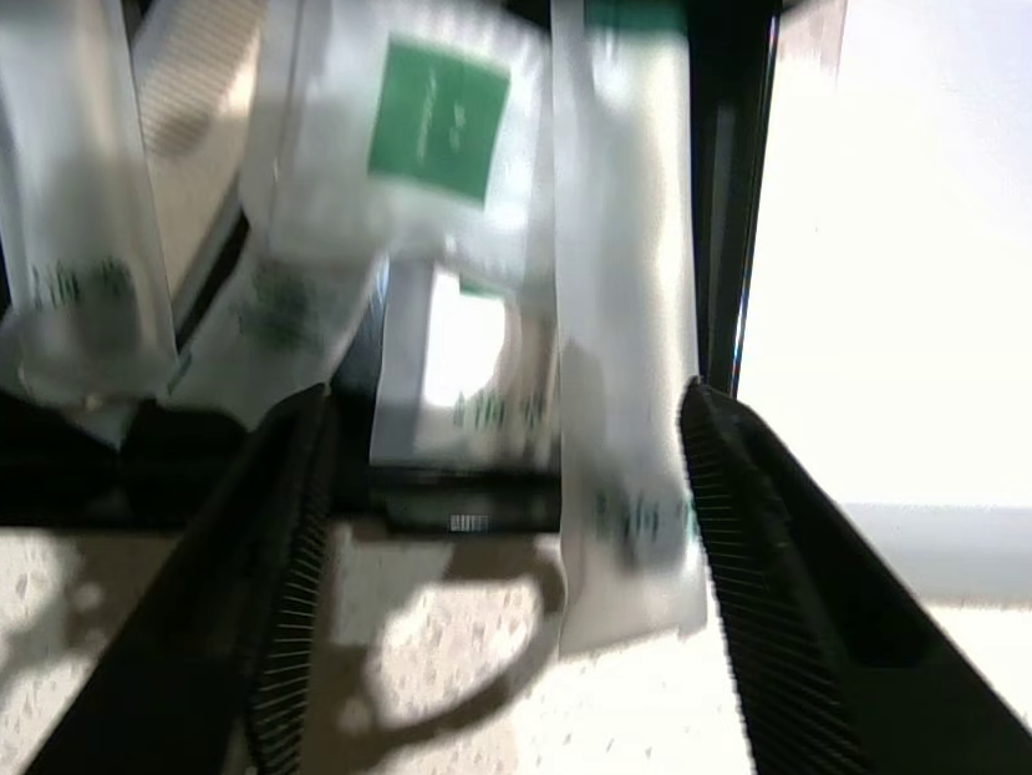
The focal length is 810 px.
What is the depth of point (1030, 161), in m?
0.394
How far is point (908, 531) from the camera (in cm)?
33.7
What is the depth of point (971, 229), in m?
0.393
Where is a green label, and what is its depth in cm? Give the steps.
Location: (446, 91)
Edges: (423, 182), (451, 53)
Size in the image = √((451 − 423)² + (182 − 53)²) = 132 px
True size ≈ 2.6 cm
Distance from the camera = focal length × true size / size in the image = 810 × 2.6 / 132 = 16.0 cm
